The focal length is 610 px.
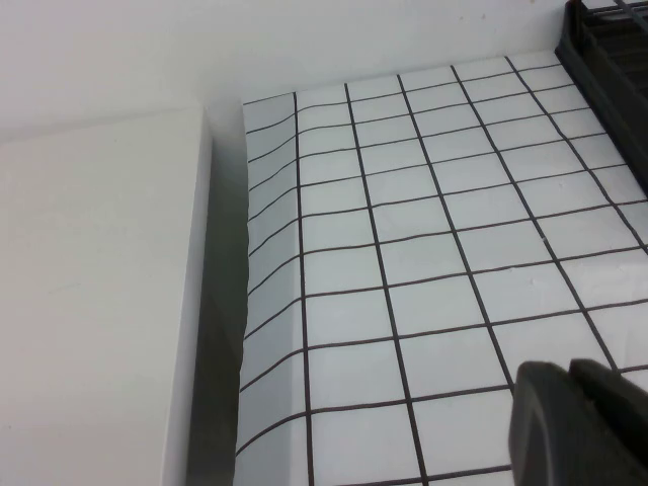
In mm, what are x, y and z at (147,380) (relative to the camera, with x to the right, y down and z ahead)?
(-106, 80, 383)

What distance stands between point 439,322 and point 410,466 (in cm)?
10.1

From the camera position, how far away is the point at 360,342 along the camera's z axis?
0.39 meters

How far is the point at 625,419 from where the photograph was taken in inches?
3.58

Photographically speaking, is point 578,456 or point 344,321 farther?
point 344,321

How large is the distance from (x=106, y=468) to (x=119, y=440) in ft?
0.06

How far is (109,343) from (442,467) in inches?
8.89

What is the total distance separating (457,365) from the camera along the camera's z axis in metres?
0.37

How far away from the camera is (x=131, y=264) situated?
0.47 m

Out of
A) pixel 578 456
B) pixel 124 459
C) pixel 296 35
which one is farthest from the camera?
pixel 296 35

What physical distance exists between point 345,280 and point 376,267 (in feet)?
0.08

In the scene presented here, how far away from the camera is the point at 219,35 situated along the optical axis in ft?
1.92

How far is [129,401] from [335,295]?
149 millimetres

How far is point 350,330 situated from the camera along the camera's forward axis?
0.40 meters

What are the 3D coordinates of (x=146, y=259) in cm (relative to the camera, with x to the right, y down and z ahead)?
(-13.1, 0.7, 47.0)

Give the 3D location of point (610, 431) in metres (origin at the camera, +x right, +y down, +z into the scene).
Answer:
(0.041, 0.026, 0.088)

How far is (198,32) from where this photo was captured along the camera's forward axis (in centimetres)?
58.1

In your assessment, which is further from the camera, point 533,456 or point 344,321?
point 344,321

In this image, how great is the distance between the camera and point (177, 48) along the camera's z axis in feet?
1.93

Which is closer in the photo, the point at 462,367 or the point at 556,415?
the point at 556,415

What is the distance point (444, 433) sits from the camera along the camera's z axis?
0.34m

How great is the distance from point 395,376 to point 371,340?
0.03 metres

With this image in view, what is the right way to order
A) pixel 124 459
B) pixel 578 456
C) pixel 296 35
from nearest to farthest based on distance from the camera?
pixel 578 456 < pixel 124 459 < pixel 296 35
